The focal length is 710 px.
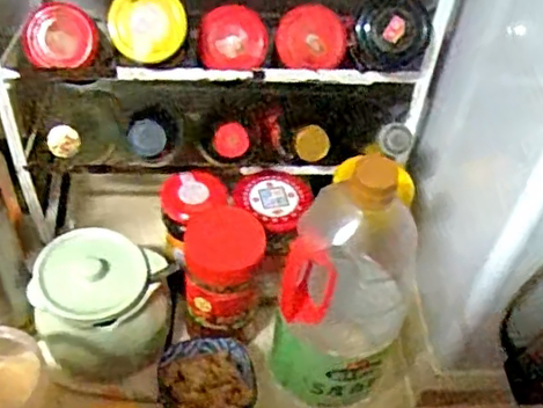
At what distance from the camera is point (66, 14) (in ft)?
2.047

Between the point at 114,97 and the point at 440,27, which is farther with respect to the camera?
the point at 114,97

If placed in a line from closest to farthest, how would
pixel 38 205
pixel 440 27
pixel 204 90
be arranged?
pixel 440 27, pixel 204 90, pixel 38 205

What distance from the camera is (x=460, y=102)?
0.679 meters

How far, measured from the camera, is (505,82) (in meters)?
0.657

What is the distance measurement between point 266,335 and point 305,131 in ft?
0.744

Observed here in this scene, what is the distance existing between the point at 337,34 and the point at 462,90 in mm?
131

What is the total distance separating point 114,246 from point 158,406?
0.502 feet

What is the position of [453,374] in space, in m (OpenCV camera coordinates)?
(0.174, 0.163, 0.679)

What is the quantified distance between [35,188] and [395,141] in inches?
14.85

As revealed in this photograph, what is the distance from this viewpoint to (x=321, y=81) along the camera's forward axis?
649 millimetres

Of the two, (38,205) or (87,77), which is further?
(38,205)

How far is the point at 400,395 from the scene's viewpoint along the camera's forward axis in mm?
699

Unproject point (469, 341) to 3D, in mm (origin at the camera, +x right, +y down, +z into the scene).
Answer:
(185, 129, 665)

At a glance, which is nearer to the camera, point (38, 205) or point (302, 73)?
point (302, 73)

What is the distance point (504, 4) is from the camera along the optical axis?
61.8 cm

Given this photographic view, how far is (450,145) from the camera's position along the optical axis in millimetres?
699

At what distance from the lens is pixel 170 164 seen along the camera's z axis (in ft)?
2.359

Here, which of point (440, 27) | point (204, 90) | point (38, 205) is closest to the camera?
point (440, 27)

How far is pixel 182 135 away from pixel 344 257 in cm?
25.6

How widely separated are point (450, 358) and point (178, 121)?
1.156ft

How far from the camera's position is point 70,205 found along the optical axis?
33.74 inches

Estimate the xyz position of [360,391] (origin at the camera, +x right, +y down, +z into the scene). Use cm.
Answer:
(8.1, 17.1, 64.6)
